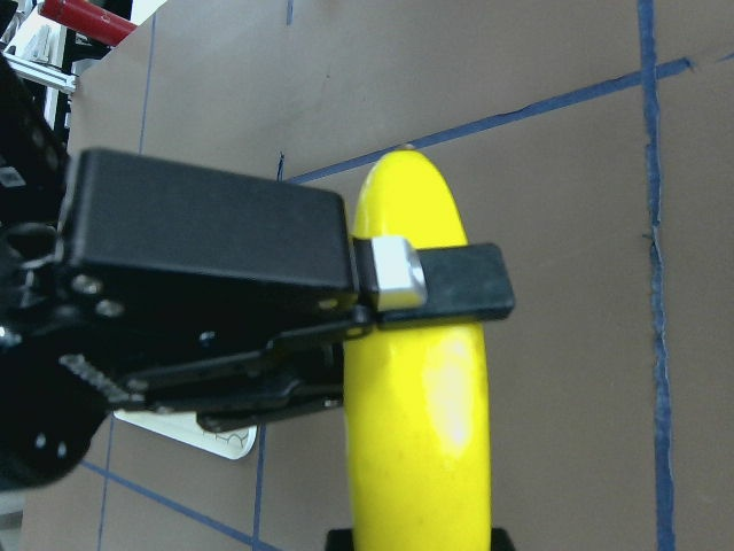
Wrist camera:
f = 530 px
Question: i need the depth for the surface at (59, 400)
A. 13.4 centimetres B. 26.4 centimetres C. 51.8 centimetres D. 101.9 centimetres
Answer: A. 13.4 centimetres

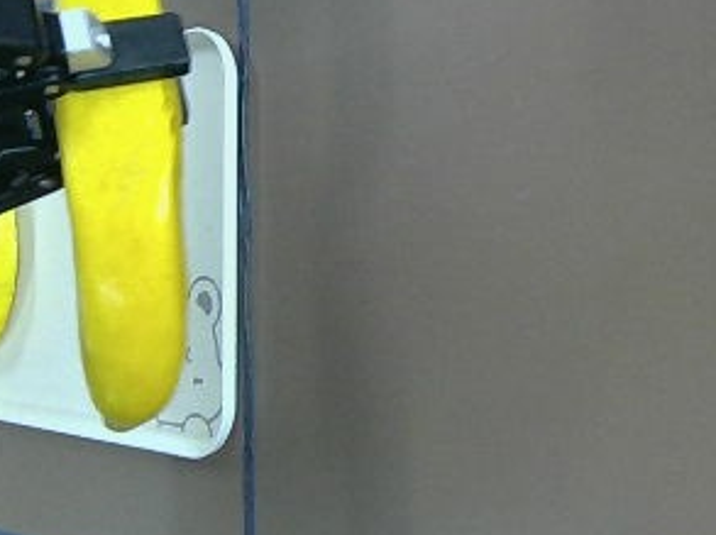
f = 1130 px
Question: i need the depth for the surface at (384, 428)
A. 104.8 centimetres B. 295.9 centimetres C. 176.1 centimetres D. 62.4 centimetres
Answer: D. 62.4 centimetres

